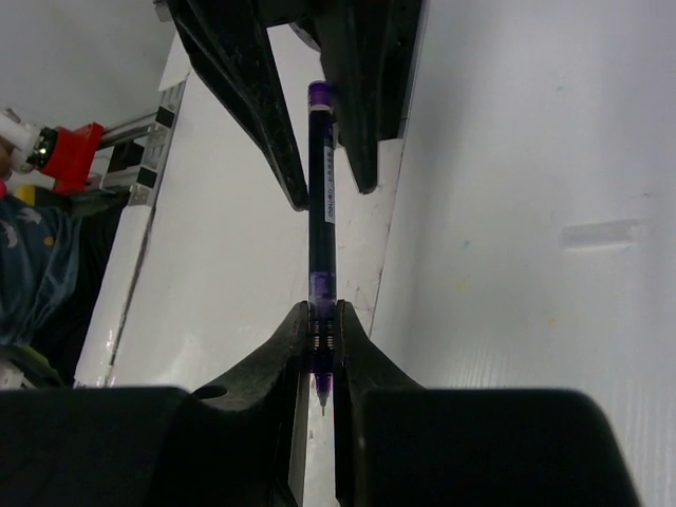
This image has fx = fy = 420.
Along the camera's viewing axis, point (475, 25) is fifteen inches out.
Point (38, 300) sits thirty-eight inches from the camera.
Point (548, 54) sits thirteen inches from the camera.
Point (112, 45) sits forty-three inches from the camera.
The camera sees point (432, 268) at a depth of thirteen inches.
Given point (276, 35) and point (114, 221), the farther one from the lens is point (114, 221).
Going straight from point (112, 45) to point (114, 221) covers nineteen inches.
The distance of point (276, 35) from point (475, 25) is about thirteen inches.
